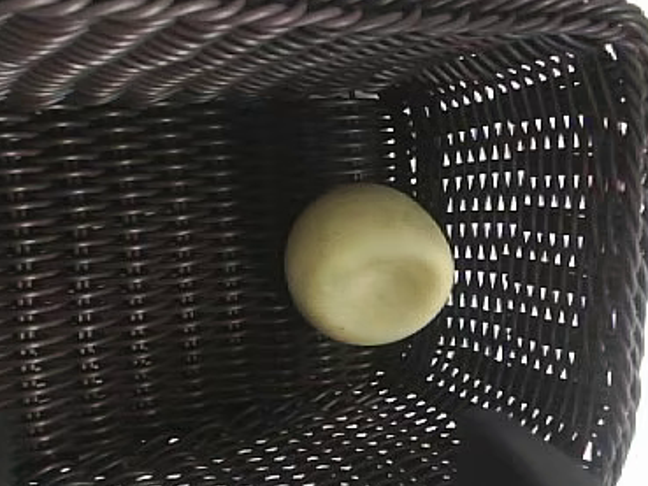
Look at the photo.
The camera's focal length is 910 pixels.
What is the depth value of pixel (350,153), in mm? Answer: 351 millimeters from the camera.
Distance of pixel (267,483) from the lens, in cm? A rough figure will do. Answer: Roughly 30 centimeters from the viewpoint.
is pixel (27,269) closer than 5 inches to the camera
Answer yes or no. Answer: No.
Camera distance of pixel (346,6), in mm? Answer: Roughly 224 millimeters from the viewpoint.
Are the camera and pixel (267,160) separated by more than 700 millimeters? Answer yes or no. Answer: No.
